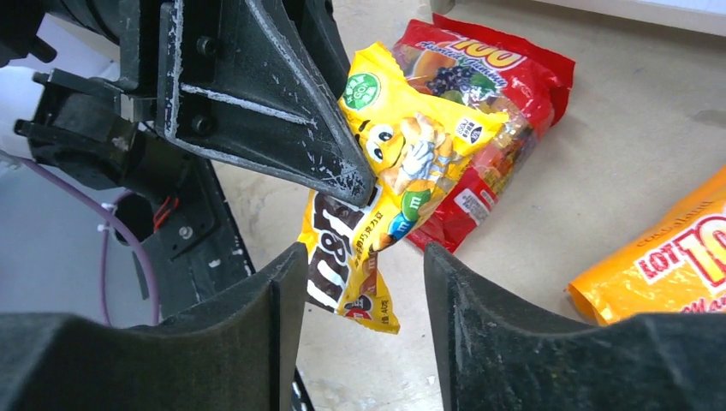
Input: The packet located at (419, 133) doesn't move, so does the red bag located at (473, 64) have to travel farther from the camera or closer to the camera to get to it?
Output: Closer.
Input: To sit in the horizontal centre of the image, should the red bag located at (473, 64) move right or left?
Output: Left.
Input: Is the gripper located left or right of the packet in the camera view?
Output: Left.
Input: Which vertical direction in the image is the red bag located at (473, 64) from the packet? Answer up or down.
Output: Up.
